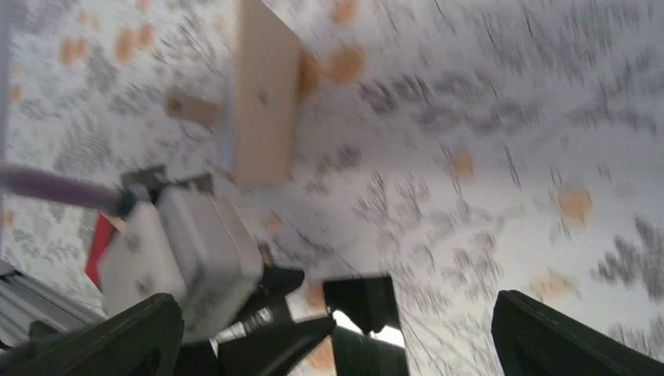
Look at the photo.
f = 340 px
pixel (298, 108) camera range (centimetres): 25.3
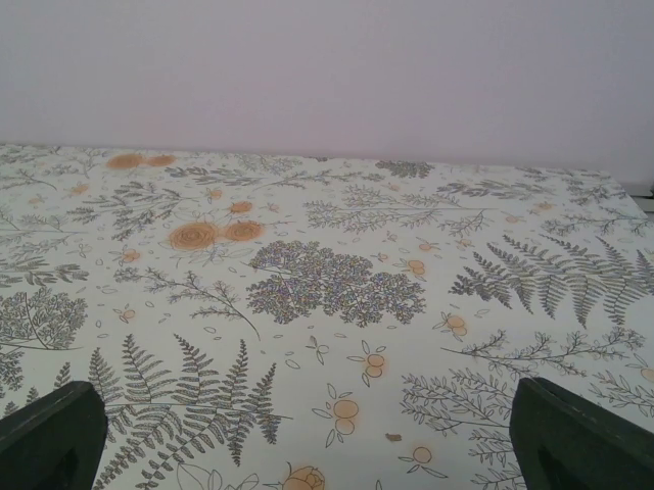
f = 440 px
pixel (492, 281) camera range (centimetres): 31.3
